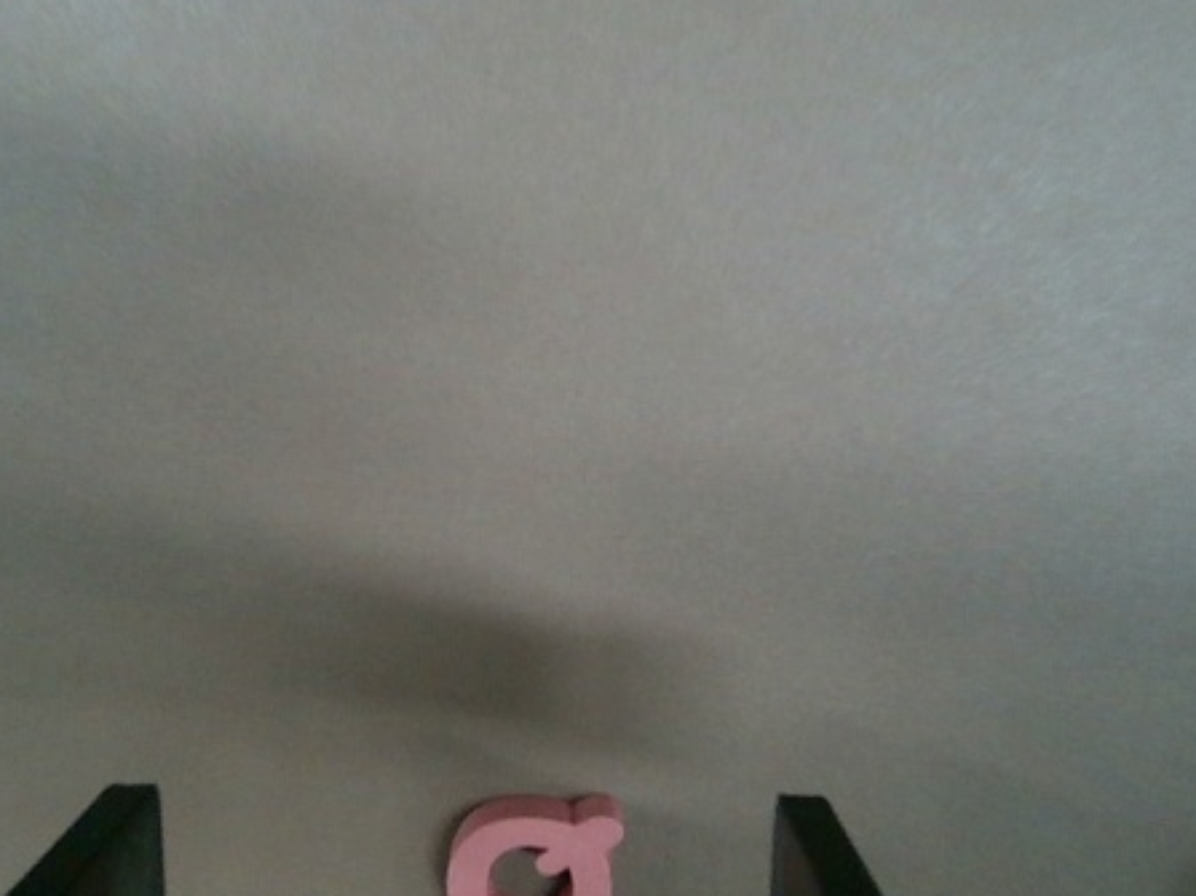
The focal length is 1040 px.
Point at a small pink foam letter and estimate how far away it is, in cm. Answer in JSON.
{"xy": [571, 835], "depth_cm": 20.3}
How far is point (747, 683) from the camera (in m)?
0.203
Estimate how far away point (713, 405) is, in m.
0.191
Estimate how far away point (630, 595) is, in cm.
19.9
